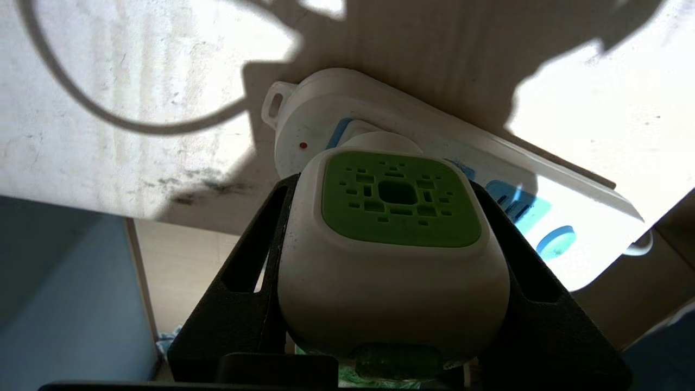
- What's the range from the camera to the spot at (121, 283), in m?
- 1.011 m.
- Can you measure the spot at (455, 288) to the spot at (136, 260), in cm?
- Estimated: 122.8 cm.
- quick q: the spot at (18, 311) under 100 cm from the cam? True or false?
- true
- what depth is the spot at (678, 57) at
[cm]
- Depth: 14.8 cm.
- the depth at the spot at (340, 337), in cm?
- Around 7.2 cm.
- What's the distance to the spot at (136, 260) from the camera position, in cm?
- About 108.7 cm from the camera.
